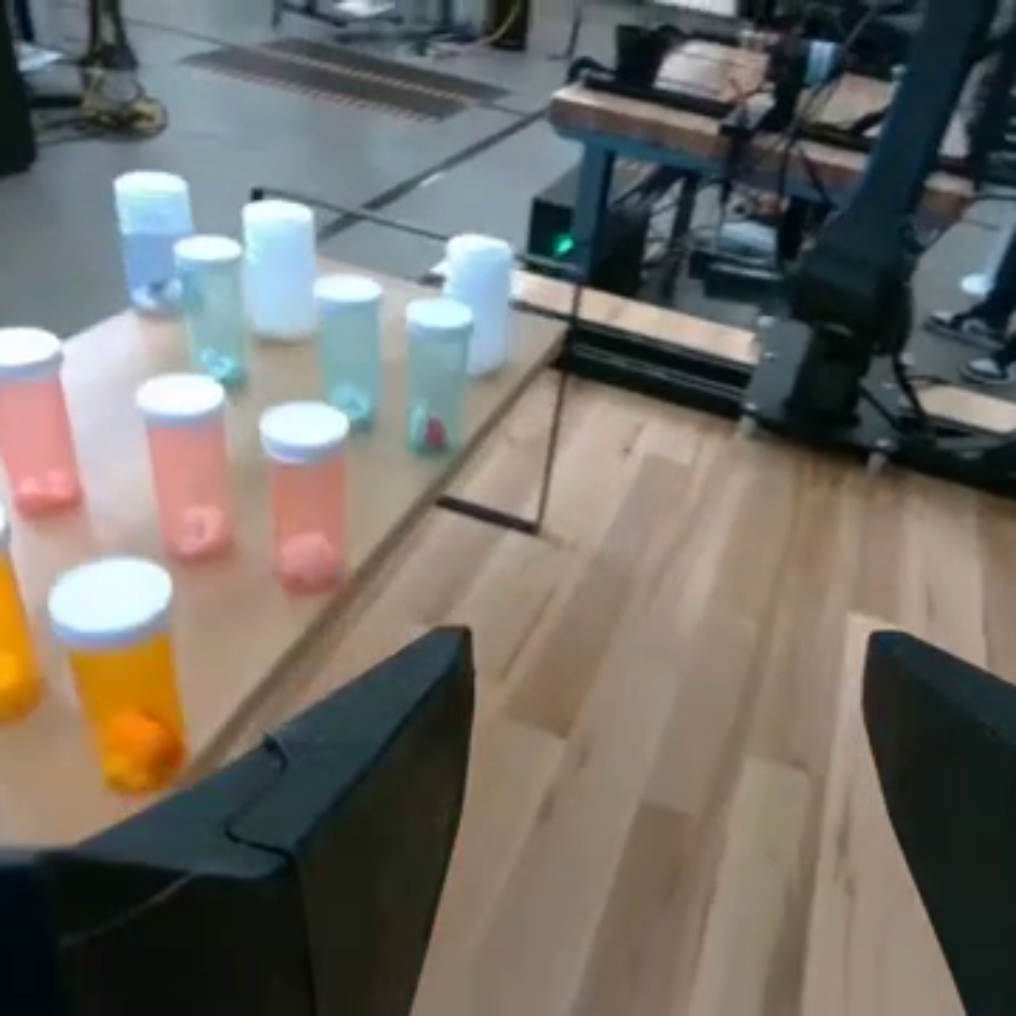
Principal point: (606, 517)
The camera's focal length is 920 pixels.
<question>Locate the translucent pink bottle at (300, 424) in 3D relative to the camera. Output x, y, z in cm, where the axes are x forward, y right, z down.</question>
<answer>(28.2, -9.4, -2.8)</answer>
